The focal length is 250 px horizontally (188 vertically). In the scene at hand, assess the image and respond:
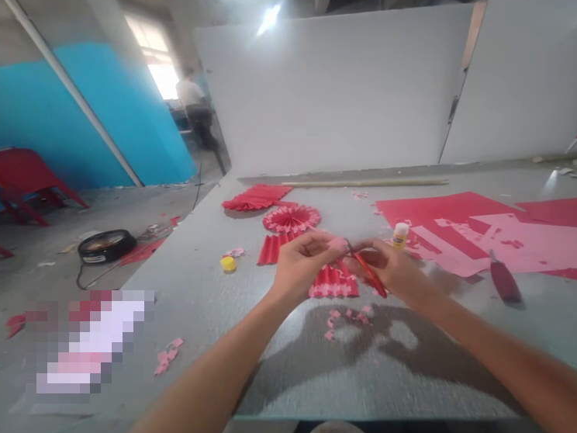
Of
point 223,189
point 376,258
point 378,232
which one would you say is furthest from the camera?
point 223,189

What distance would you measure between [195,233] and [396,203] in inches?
22.47

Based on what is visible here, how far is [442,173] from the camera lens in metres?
0.877

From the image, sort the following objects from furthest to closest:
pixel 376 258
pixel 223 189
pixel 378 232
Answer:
1. pixel 223 189
2. pixel 378 232
3. pixel 376 258

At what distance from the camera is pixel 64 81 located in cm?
260.2

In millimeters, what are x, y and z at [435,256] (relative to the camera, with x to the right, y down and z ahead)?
(291, 105, 479)

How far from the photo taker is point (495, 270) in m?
0.424

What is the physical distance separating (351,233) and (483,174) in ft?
2.149

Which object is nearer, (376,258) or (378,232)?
(376,258)

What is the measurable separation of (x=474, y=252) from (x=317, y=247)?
0.345m

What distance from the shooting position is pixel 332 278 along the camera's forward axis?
1.490 ft

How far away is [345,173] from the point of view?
37.74 inches

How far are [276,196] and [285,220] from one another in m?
0.194

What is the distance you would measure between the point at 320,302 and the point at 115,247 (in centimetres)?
221.9

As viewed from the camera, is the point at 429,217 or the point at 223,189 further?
the point at 223,189

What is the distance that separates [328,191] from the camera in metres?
0.804

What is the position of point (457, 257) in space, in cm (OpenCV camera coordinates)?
(33.0, 10.6, 46.9)

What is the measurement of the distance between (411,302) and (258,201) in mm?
579

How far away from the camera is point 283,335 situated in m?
0.375

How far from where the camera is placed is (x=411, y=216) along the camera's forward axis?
2.038 feet

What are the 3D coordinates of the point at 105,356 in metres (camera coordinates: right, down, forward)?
(-0.285, 0.291, 0.421)

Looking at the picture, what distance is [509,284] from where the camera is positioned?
1.284 feet
